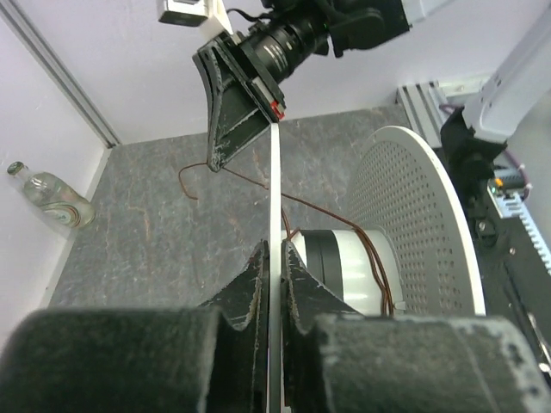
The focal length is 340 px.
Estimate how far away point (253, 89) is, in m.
0.332
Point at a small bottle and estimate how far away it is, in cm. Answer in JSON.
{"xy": [45, 189], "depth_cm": 61.6}
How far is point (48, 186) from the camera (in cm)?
62.0
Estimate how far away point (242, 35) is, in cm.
31.4
